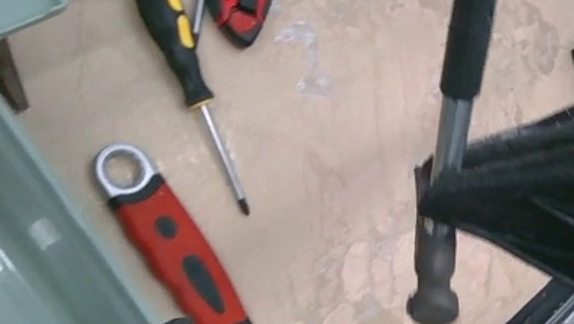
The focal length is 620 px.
Is the separation between the spot at pixel [469, 47] and the camera under 30 cm? Reply YES or NO.
Answer:
YES
Can you estimate how far the red-handled adjustable wrench at [203, 298] is from the spot at pixel [353, 16] (cm)?
Answer:
24.1
What's the distance from my viewpoint to the spot at pixel [479, 74] (cm)?
Answer:
16.9
How far is the spot at pixel [353, 16] beyond the spot at pixel [20, 12] as seen from the camera (cm)?
Answer:
19.4
camera distance: the spot at pixel [269, 119] less than the red-handled adjustable wrench at [203, 298]? Reply YES or NO.
Answer:
NO
Give an estimate of the distance between the spot at pixel [469, 47] and the spot at pixel [224, 81]. Measure in cm.
Answer:
28.0
